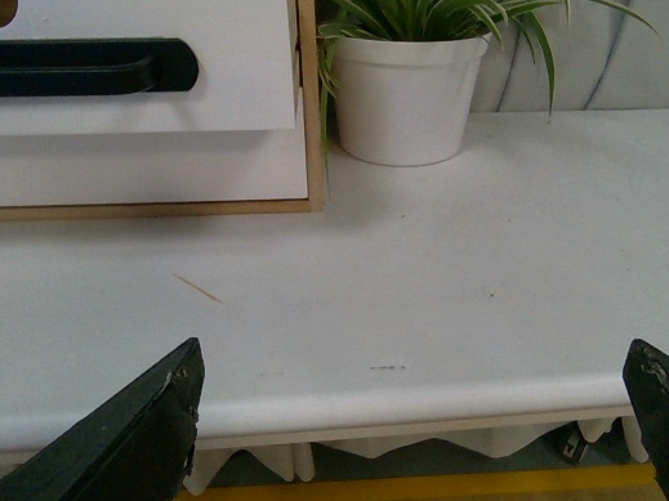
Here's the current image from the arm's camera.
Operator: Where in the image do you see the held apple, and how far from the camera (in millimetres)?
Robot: I can't tell, because I don't see any held apple.
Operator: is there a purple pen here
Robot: Nope
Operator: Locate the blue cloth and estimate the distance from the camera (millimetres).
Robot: I can't answer that: there isn't a blue cloth in the photo.
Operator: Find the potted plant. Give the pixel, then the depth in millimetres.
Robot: (404, 94), 483 mm
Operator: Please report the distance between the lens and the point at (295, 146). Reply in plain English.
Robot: Its depth is about 422 mm.
